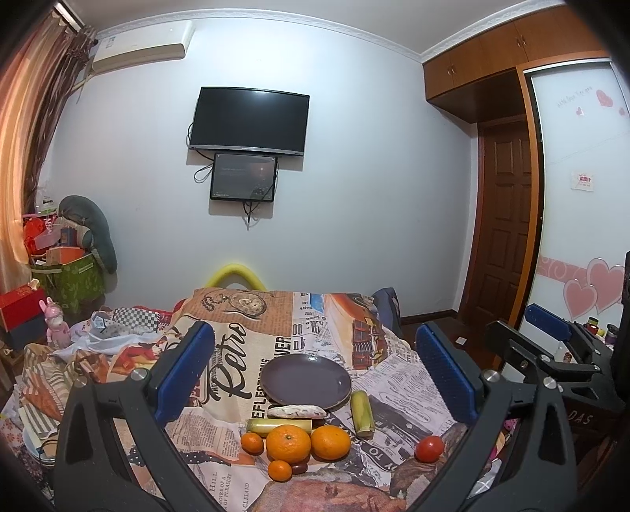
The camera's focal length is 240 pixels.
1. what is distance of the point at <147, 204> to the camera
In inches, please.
50 inches
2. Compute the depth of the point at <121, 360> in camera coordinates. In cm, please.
36 centimeters
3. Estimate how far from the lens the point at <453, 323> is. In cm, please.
209 centimeters
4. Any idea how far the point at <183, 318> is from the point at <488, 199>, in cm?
244 centimeters
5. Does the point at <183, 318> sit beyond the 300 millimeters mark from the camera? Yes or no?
yes
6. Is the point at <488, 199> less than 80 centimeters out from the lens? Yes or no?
no
